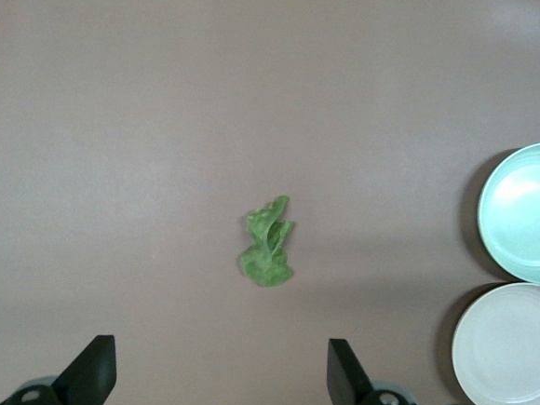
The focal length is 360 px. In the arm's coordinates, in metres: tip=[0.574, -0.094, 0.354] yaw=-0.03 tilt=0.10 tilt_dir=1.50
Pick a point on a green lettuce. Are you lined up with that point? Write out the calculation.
Green lettuce: pixel (263, 262)
Going straight down, the gripper lands at: (237, 266)
Offset right in the image ~ 0.036 m
Offset up in the image ~ 0.009 m
Image right, in the arm's axes = (cos(yaw), sin(yaw)) = (cos(-0.03), sin(-0.03)) = (1.000, -0.030)
Image up, in the arm's axes = (-sin(yaw), cos(yaw)) = (0.030, 1.000)
Move = offset right * image right + offset up * image up = 0.036 * (1.000, -0.030) + 0.009 * (0.030, 1.000) = (0.036, 0.008) m
New position = tip + move = (0.574, -0.094) + (0.036, 0.008) = (0.610, -0.086) m
Length of the move = sqrt(0.036**2 + 0.008**2) = 0.037 m
Lined up (within 0.02 m)? 0.037 >= 0.02, so no
